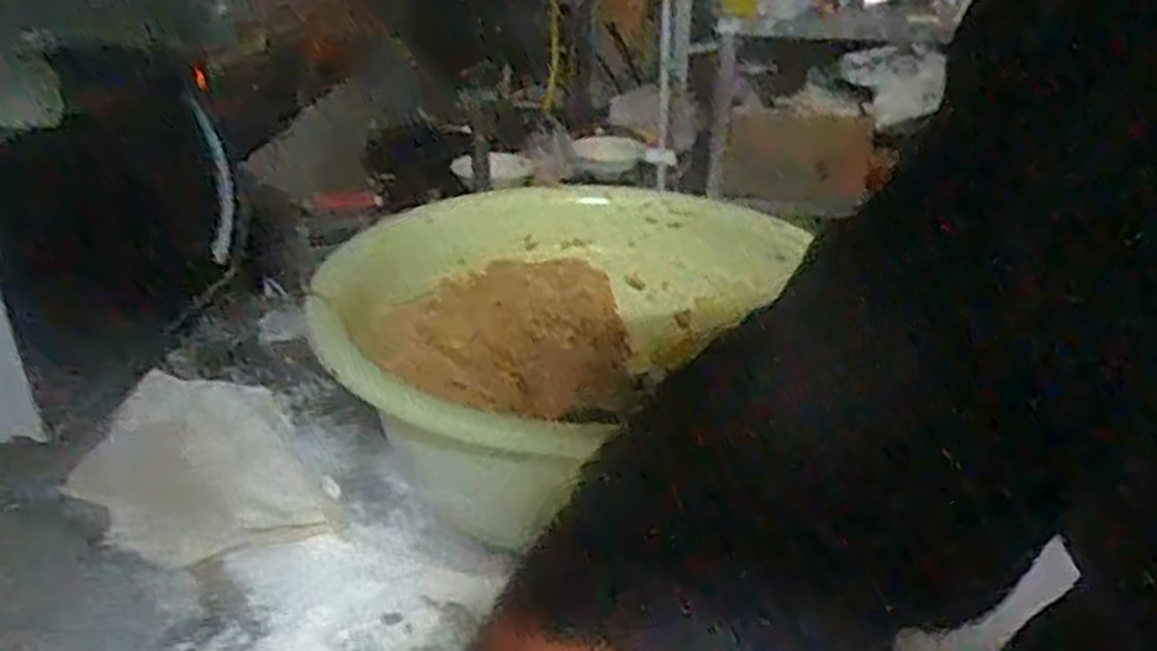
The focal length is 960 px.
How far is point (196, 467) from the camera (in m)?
0.758
